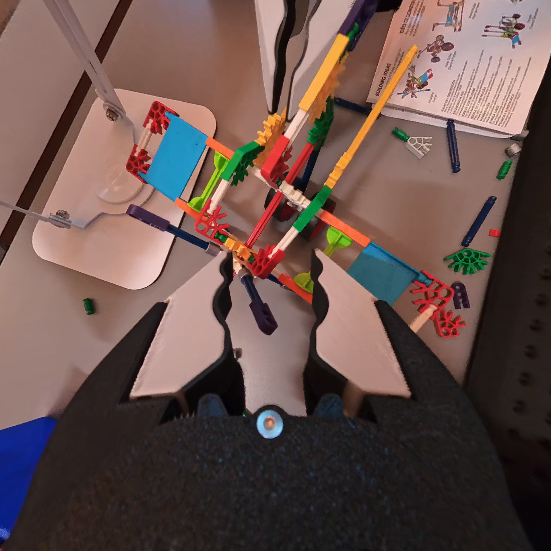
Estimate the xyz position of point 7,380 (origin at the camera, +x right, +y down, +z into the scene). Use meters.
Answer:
(-0.288, 0.113, 0.249)

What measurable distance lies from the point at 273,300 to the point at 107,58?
385 mm

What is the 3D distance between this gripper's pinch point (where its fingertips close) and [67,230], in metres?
0.268

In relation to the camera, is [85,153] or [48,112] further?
[48,112]

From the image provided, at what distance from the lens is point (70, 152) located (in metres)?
0.287

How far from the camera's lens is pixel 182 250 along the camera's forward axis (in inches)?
9.89

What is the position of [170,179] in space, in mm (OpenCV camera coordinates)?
(-85, -77, 186)

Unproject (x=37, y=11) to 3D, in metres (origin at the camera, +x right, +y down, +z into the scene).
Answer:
(-0.339, -0.375, 0.329)

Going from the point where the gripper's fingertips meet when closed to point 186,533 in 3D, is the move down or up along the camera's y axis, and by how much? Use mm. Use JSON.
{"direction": "down", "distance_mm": 57}

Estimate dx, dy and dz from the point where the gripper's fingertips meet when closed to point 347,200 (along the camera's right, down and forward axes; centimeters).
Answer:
(7.4, -6.3, 8.8)

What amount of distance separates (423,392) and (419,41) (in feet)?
1.156

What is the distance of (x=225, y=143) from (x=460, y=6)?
28.4cm

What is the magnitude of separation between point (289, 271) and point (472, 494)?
198 millimetres

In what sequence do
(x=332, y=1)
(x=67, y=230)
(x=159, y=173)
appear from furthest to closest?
(x=67, y=230) → (x=159, y=173) → (x=332, y=1)

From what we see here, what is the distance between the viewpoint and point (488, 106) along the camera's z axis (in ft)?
0.735

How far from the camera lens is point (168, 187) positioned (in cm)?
18.6

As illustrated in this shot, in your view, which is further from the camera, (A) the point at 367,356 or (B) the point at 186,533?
(A) the point at 367,356

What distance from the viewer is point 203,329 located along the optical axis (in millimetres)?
80

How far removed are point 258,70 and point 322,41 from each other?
184 millimetres

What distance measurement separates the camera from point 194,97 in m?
0.280

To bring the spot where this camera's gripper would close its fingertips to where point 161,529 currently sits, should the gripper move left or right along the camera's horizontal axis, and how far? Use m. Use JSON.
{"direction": "left", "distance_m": 0.019}

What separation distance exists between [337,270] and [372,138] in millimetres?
212

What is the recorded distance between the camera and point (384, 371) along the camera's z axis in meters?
0.066

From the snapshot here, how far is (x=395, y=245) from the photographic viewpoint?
0.228m

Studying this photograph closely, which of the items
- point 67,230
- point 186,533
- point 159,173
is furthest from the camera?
point 67,230

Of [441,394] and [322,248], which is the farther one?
[322,248]

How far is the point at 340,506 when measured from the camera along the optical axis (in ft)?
0.132
